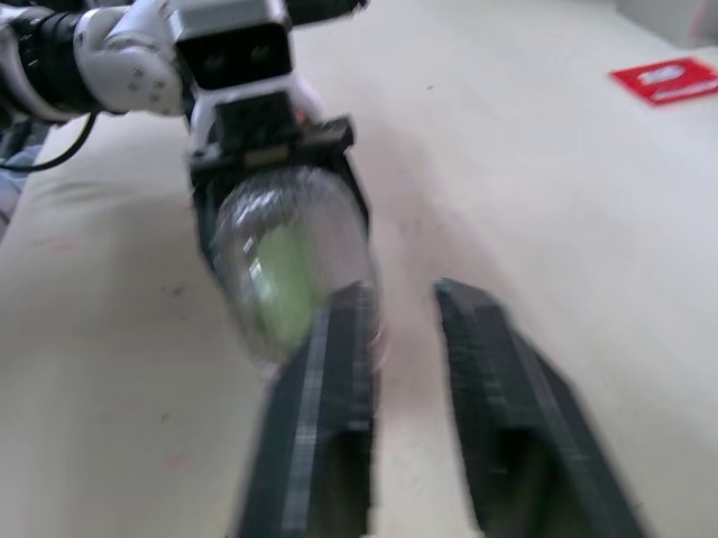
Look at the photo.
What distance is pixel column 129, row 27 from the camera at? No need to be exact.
Around 24 centimetres.
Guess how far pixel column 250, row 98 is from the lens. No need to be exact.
About 19 centimetres from the camera.
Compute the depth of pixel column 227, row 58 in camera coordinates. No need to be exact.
About 17 centimetres from the camera.
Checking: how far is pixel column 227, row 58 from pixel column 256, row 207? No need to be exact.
7 centimetres or so.
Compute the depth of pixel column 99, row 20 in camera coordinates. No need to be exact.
Pixel column 99, row 20 sits about 24 centimetres away.
